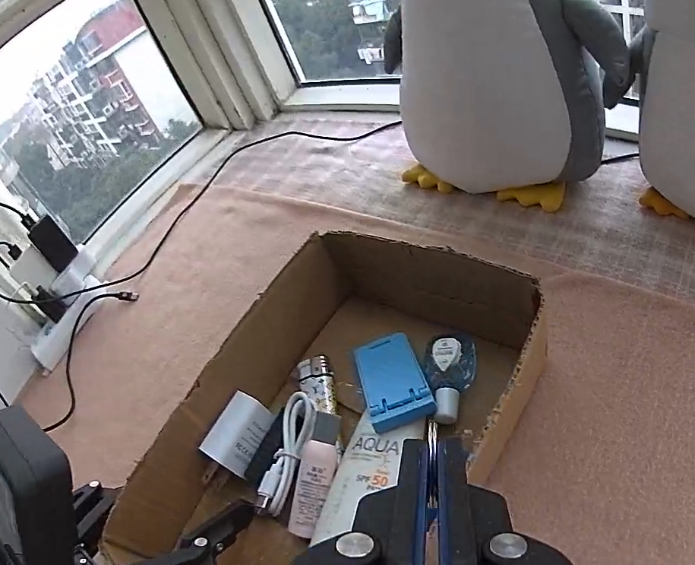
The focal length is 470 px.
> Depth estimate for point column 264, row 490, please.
249mm
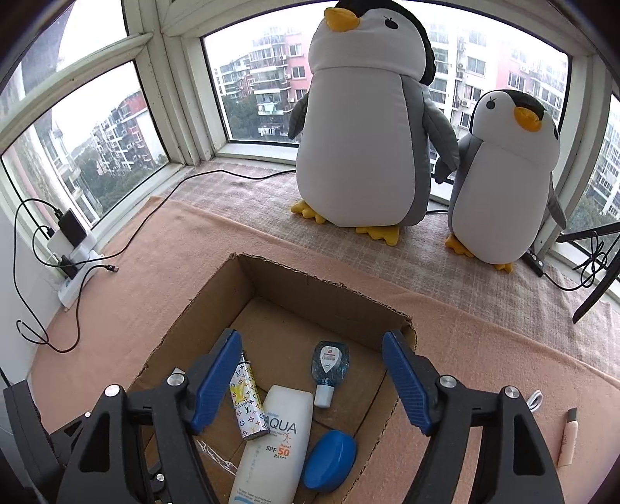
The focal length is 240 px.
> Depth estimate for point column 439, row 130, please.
192mm
